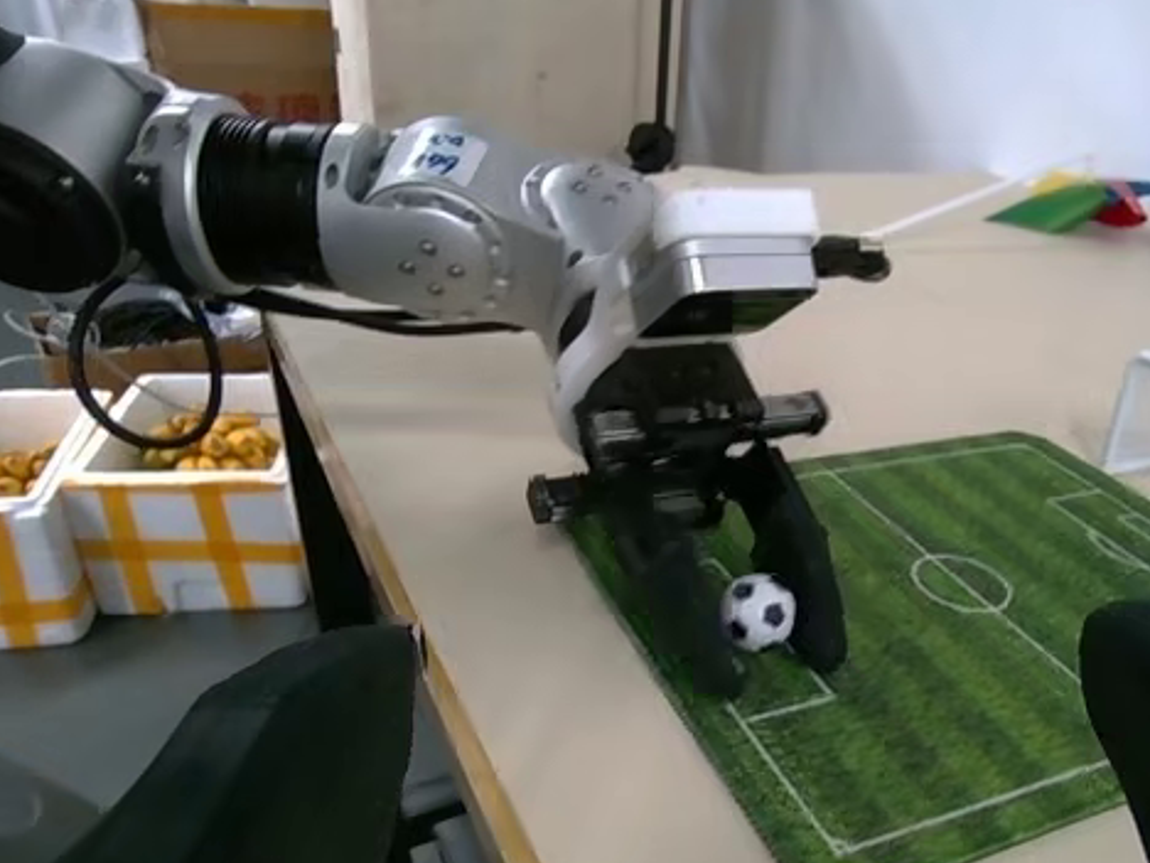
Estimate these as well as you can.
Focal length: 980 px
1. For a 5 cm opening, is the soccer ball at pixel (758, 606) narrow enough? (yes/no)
Yes.
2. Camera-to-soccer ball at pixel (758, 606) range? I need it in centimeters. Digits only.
28.2
